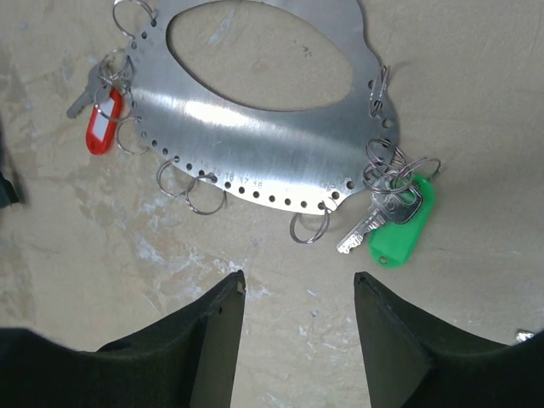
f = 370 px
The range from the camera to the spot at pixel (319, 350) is 0.21 meters.
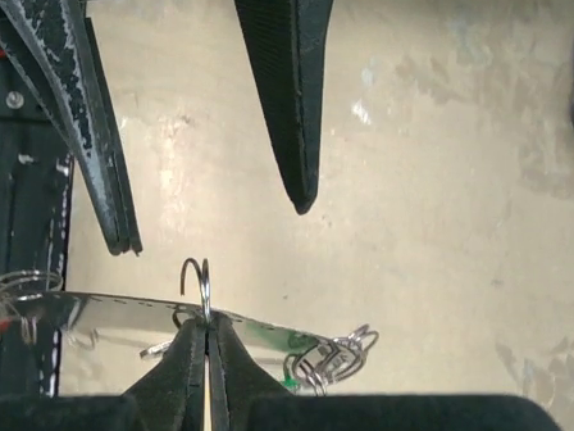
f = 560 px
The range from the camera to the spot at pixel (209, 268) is 0.44 meters.
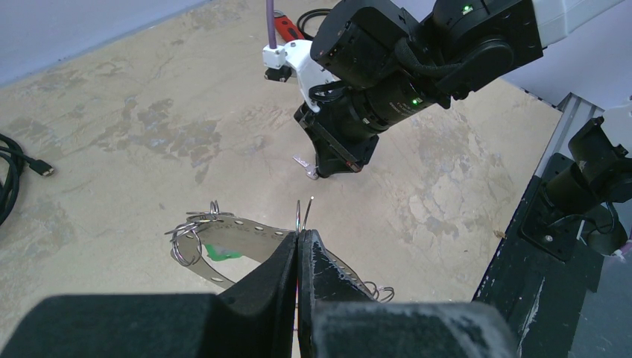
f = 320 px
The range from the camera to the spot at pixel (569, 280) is 0.41 meters.
